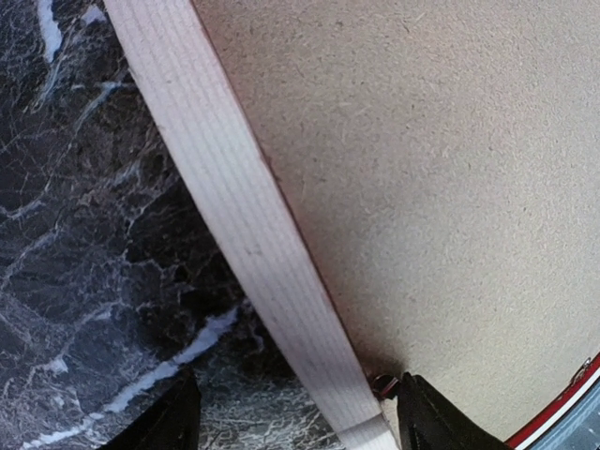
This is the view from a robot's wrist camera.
Q1. Find the real distance, not the image one, between point (564, 259) and point (287, 357).
A1. Going straight from point (564, 259) to point (287, 357) covers 0.132 m.

Q2. How far is point (287, 357) from where the picture was taken?
A2. As far as I can tell, point (287, 357) is 0.082 m from the camera.

Q3. Please tell me the depth of point (427, 172) as seen from the camera.
A3. From the lens, point (427, 172) is about 0.089 m away.

